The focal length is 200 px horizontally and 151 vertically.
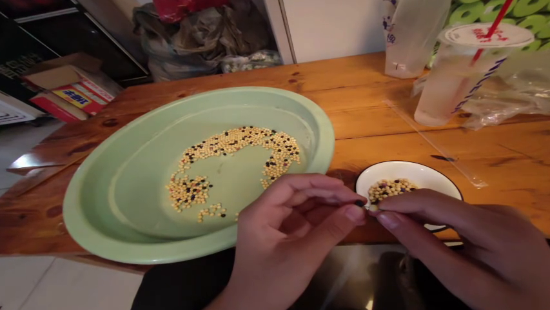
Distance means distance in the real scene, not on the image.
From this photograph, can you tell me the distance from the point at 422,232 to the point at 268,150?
0.975 feet

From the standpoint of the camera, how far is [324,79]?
0.52 metres

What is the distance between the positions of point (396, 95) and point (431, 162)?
0.23m

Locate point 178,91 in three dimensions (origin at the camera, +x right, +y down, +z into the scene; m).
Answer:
(-0.294, -0.263, 0.662)

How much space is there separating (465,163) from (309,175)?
29.2 cm

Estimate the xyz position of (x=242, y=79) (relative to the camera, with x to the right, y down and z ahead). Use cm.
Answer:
(-9.5, -30.7, 62.7)

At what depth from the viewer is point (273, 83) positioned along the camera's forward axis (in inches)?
22.45

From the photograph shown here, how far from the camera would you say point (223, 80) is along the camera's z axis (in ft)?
2.11

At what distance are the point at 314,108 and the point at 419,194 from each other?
21.2 cm

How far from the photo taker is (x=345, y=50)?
58.2 cm

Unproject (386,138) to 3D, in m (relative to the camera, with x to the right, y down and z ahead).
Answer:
(0.197, -0.038, 0.335)

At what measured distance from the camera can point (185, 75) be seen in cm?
144.1

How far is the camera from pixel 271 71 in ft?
2.06

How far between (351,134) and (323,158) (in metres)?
0.18

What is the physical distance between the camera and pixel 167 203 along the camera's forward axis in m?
0.36

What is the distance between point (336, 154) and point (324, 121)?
112mm

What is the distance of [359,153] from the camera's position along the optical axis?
0.33m

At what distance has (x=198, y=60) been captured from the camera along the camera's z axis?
117.3 centimetres
